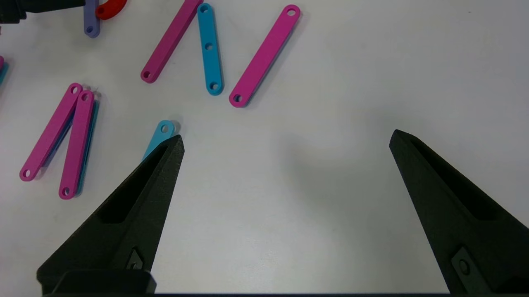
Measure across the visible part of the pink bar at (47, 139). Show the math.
Actual size ≈ 12.9 cm
Opposite edges: (24, 180), (80, 84)
Size in pixels = sqrt((80 - 24)^2 + (180 - 84)^2) = 111 px
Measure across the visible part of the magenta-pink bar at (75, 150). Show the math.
Actual size ≈ 12.9 cm
Opposite edges: (66, 199), (87, 90)
Size in pixels = sqrt((87 - 66)^2 + (199 - 90)^2) = 111 px
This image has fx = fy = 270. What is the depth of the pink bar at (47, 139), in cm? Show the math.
Distance = focal length * actual size / size in pixels = 270 * 12.9 / 111 = 31.4 cm
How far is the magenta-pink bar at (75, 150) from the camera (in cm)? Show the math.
Distance = focal length * actual size / size in pixels = 270 * 12.9 / 111 = 31.4 cm
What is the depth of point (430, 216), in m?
0.093
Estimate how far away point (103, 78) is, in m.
0.333
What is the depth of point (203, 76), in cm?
31.0
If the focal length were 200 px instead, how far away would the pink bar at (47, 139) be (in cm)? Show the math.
Distance = focal length * actual size / size in pixels = 200 * 12.9 / 111 = 23.2 cm
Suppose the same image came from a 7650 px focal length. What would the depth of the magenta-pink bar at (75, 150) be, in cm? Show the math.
Distance = focal length * actual size / size in pixels = 7650 * 12.9 / 111 = 889.1 cm
